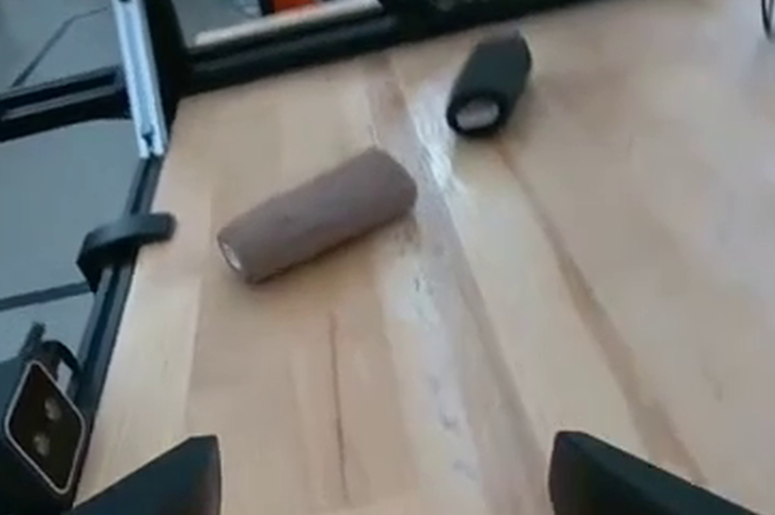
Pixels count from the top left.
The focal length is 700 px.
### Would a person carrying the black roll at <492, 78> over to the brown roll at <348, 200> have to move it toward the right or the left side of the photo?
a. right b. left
b. left

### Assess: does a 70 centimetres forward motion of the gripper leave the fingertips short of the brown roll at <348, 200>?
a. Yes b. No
b. No

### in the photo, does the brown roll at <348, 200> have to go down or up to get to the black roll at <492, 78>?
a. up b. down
a. up

